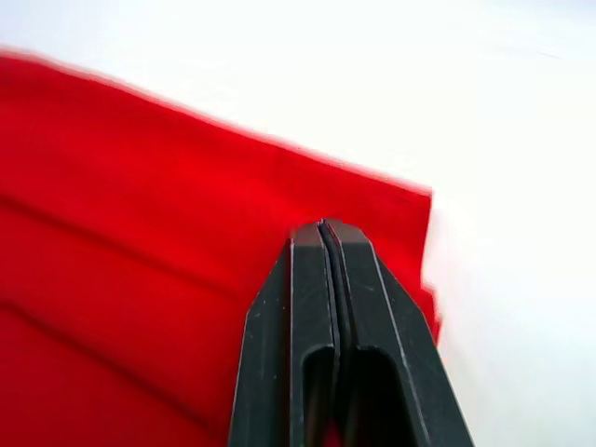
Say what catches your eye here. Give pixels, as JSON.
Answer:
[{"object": "fabric", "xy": [141, 234]}]

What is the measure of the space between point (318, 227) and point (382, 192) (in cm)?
4.1

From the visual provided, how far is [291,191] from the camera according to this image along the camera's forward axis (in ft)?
0.394

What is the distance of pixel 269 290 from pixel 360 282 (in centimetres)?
1.7

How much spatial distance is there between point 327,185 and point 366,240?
50 millimetres

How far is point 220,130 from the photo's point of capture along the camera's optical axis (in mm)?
137

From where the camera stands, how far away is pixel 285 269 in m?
0.070

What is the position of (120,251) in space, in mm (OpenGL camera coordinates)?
(-51, -9, -104)

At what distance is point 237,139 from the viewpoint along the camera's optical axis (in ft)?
0.443

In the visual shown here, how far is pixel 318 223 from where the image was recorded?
88 mm

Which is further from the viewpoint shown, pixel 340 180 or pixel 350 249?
pixel 340 180

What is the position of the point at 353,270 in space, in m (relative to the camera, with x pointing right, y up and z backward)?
(0.010, -0.009, -0.065)

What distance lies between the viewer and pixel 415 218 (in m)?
0.114

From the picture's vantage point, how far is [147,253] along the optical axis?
10.2 cm

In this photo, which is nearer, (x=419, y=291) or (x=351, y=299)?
(x=351, y=299)

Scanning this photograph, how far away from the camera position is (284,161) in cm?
12.9
